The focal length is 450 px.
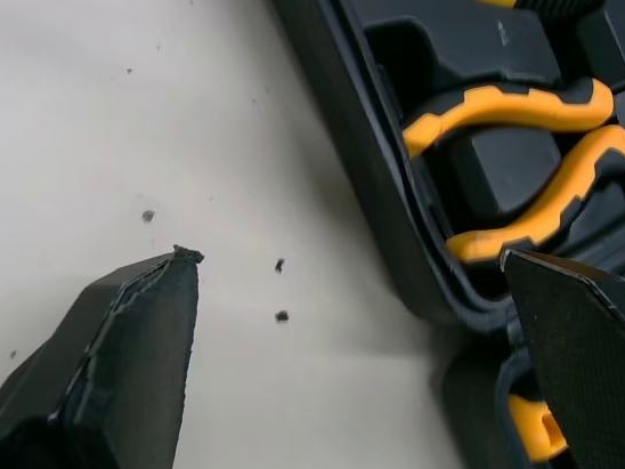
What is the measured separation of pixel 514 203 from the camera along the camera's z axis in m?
0.14

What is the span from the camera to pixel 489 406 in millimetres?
119

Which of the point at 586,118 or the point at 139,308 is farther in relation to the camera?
the point at 586,118

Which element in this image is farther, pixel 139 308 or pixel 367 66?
pixel 367 66

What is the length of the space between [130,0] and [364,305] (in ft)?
0.36

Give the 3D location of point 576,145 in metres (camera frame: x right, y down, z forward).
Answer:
(0.092, -0.031, 0.152)

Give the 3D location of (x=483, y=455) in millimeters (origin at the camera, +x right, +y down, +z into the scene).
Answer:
(50, 65, 127)

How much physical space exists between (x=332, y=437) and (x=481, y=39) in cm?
12.8

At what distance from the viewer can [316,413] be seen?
0.401 ft

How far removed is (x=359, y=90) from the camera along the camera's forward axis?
0.12m

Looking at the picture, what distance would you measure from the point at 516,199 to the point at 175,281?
106 millimetres

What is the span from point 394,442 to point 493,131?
0.10 m

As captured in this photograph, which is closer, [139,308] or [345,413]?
[139,308]

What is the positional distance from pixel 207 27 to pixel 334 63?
40mm

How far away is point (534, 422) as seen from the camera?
0.394 ft

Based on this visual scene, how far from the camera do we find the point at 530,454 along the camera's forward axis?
11.9 centimetres

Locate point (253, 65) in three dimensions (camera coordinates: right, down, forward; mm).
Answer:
(-17, -50, 135)

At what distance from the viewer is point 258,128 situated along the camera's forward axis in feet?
0.43

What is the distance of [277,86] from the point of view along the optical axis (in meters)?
0.14

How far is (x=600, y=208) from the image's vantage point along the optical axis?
0.14 meters

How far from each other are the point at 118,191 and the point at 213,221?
0.084 feet
